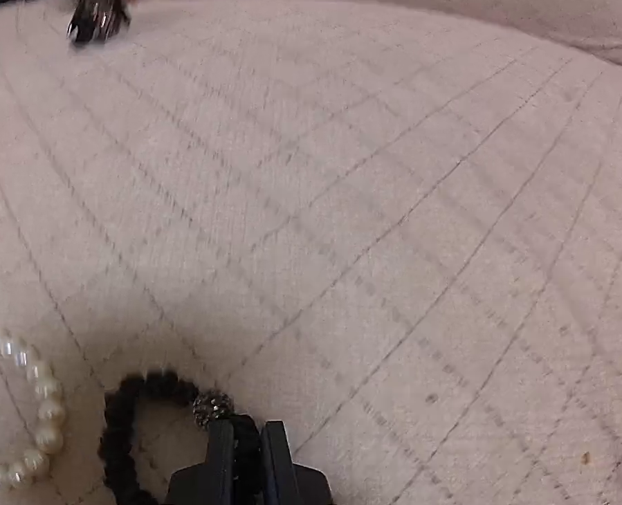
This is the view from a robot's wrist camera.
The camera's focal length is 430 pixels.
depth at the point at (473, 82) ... 28.1 centimetres
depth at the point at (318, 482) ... 8.8 centimetres
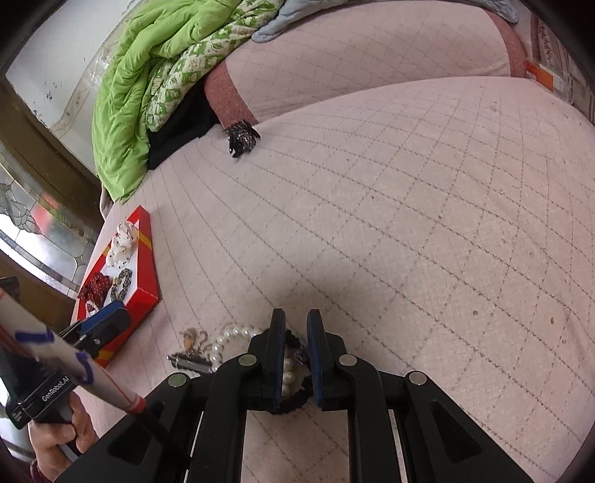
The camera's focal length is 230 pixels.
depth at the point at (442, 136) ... 19.0 centimetres
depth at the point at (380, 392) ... 5.9 centimetres
